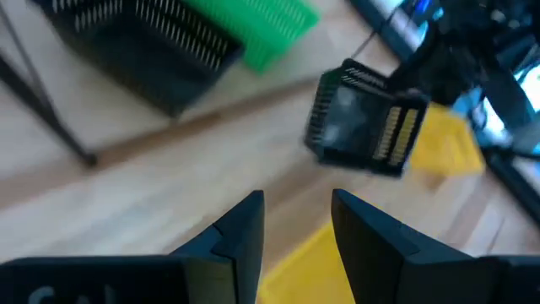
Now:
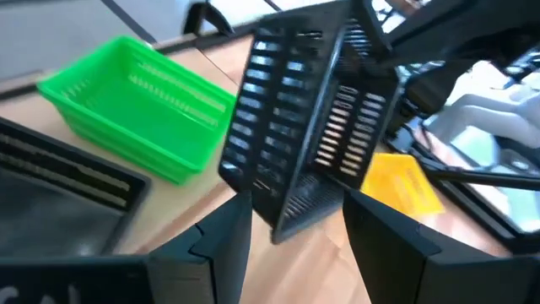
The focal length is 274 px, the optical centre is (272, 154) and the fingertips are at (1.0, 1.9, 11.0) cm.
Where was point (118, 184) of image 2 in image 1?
[220, 43]
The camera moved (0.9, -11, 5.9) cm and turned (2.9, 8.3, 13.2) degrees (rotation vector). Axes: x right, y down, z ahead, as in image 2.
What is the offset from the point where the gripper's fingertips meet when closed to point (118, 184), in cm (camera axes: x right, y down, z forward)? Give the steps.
In image 1: (220, 43)
Lens distortion: small
Without the rotation = (220, 43) rotated by (-2.9, -8.3, -13.2) degrees = (156, 74)
Disparity in y = 74 - 184 = -110 px
Pixels from centre = 74 - 154 = -80 px
Depth = (focal length * move down - pixels from centre * move ahead) / disparity = (274 * (-11) - (-80) * 5.9) / (-110) = (-3014 - (-472)) / (-110) = -2542 / (-110) = 23.1 cm
Right of the camera = (x - centre x) * depth / focal length = (118 - 272) * 23.1 / 274 = -13.0 cm
Down from the camera = (y - centre y) * depth / focal length = (184 - 154) * 23.1 / 274 = 2.5 cm
Offset = (right, down, depth) - fingertips = (-13.0, 2.5, 23.1) - (1.0, 1.9, 11.0) = (-14.0, 0.6, 12.1) cm
Between the fingers? no
